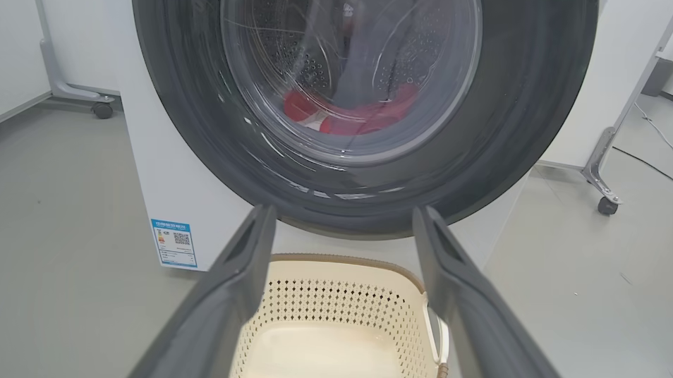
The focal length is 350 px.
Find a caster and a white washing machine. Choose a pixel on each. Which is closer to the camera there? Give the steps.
Caster: pixel (605, 206), depth: about 106.9 cm
White washing machine: pixel (351, 46), depth: about 46.3 cm
Compare the depths: 46.3 < 106.9
Closer to the camera: white washing machine
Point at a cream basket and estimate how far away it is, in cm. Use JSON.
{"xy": [338, 357], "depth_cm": 55.8}
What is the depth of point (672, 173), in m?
1.42
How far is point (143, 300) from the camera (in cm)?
59.6
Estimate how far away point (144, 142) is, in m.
0.49
